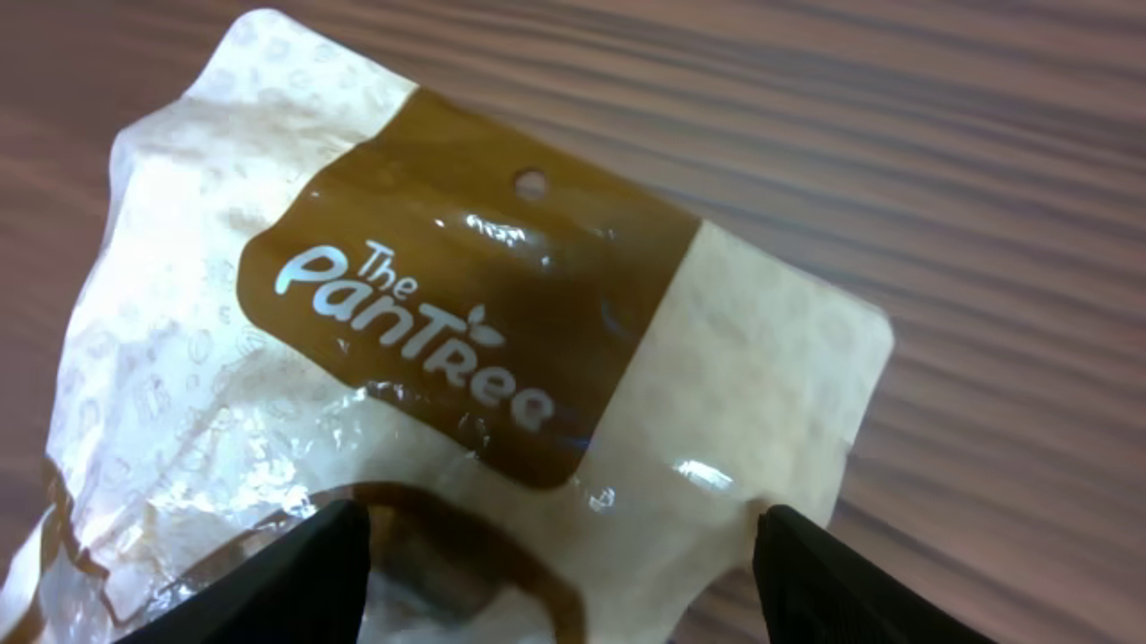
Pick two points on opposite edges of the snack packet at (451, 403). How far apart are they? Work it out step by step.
Physical span ~ 15.2 cm
Edge pixels: (75, 308), (835, 500)
Apparent span = sqrt((835 - 75)**2 + (500 - 308)**2) = 784 px
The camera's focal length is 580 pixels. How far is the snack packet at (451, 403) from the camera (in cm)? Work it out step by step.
Distance = focal length * physical span / apparent span = 580 * 15.2 / 784 = 11.2 cm
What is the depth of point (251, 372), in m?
0.10
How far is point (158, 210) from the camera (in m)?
0.11
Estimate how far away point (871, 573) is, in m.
0.07
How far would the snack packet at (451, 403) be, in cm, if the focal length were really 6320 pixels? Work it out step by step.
Distance = focal length * physical span / apparent span = 6320 * 15.2 / 784 = 122.5 cm
